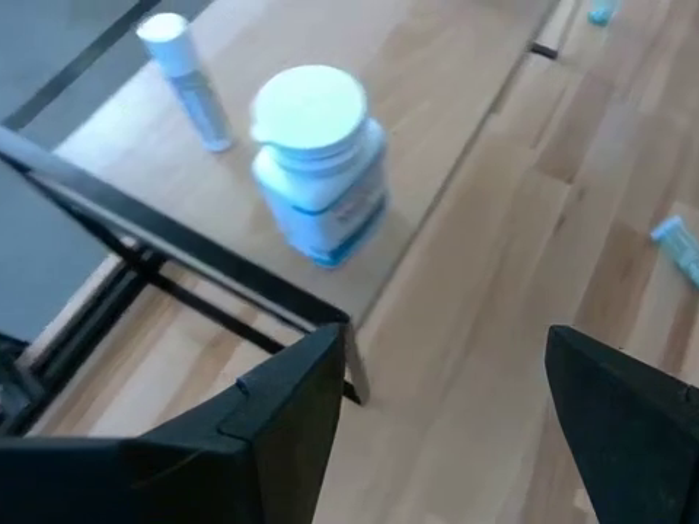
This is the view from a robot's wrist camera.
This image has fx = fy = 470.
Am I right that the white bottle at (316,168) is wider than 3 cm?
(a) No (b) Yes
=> b
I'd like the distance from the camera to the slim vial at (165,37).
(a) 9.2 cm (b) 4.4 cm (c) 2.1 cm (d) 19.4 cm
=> d
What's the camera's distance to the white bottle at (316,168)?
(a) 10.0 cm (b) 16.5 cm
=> b
